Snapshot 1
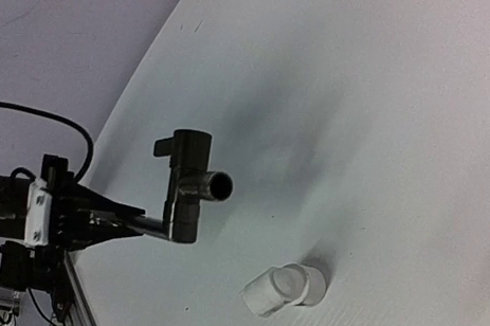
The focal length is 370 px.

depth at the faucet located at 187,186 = 26 centimeters.
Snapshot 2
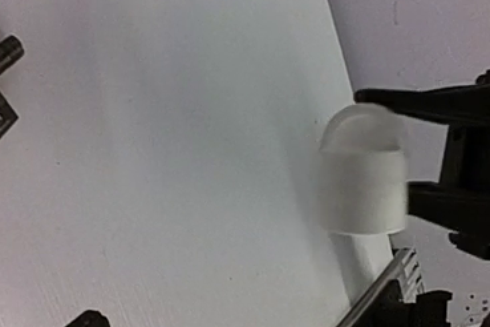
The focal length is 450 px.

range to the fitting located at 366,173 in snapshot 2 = 16 centimeters.
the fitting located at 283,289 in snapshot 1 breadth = 3 centimeters.
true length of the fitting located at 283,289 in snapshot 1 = 7 centimeters.
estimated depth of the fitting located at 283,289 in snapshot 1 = 28 centimeters.
